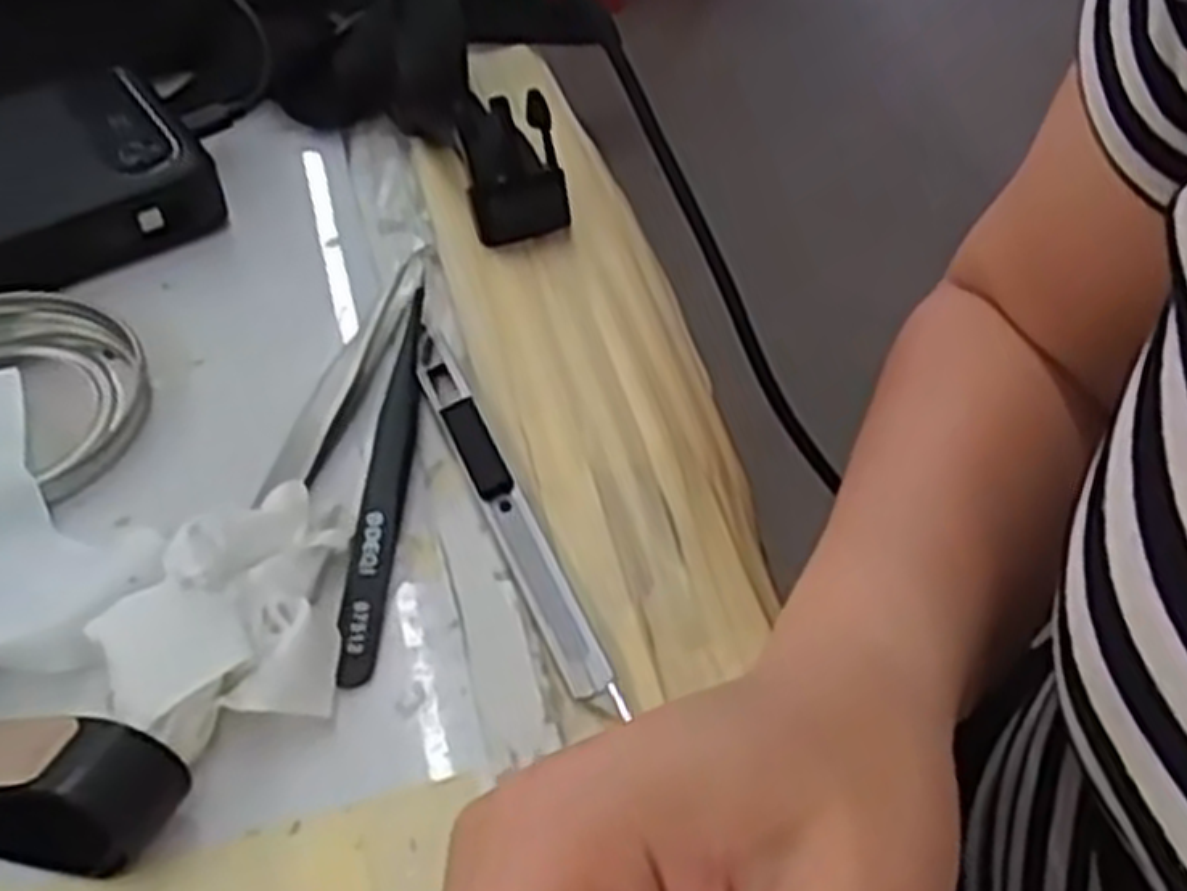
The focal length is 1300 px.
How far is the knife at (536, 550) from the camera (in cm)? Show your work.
Opposite edges: (427, 329), (623, 719)
True span across the line of sight: about 11.2 cm
Apparent span = sqrt((623 - 427)^2 + (719 - 329)^2) = 436 px
Distance = focal length * true span / apparent span = 1300 * 11.2 / 436 = 33.4 cm
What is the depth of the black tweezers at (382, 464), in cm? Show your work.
Opposite edges: (421, 286), (347, 690)
True span across the line of sight: about 10.7 cm
Apparent span = sqrt((421 - 347)^2 + (690 - 286)^2) = 411 px
Distance = focal length * true span / apparent span = 1300 * 10.7 / 411 = 33.8 cm
